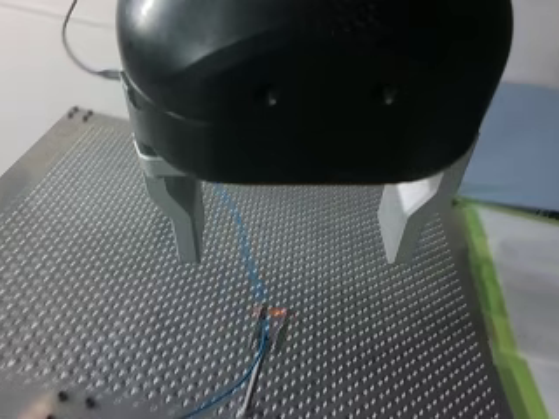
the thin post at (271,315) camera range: 28.7 inches
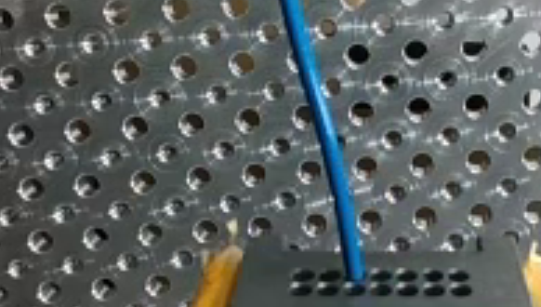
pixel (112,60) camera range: 11.7 inches
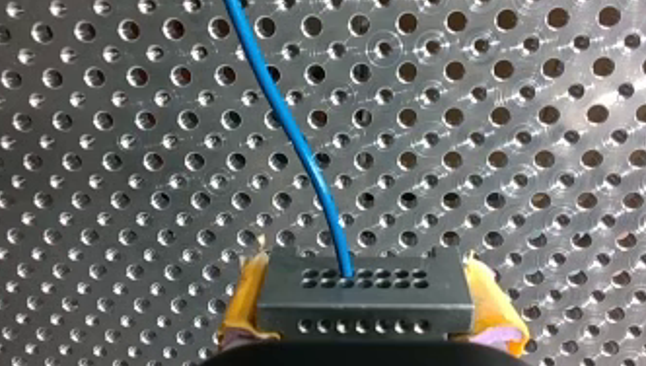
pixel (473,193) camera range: 10.5 inches
